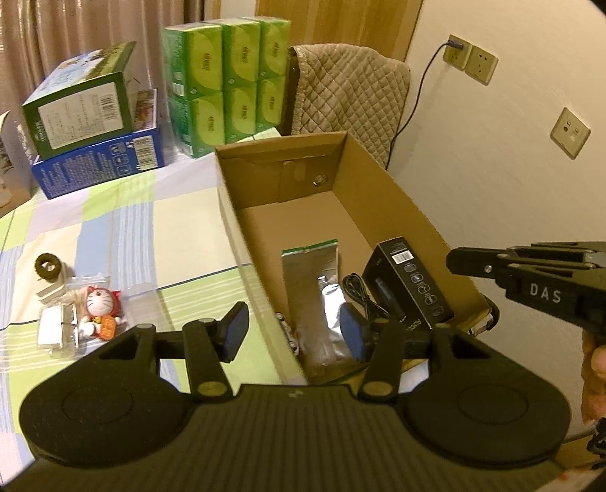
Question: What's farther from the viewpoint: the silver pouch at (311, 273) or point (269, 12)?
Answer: Point (269, 12) is farther.

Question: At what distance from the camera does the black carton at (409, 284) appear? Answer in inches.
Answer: It's about 12.2in away.

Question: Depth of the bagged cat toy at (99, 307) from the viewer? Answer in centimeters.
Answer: Looks like 28.3cm.

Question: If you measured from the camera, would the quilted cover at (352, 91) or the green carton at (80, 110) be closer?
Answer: Should be the green carton.

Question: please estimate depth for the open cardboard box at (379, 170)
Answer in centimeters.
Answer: Roughly 37.4cm from the viewpoint.

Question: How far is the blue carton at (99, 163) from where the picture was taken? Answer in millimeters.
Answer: Maybe 423mm.

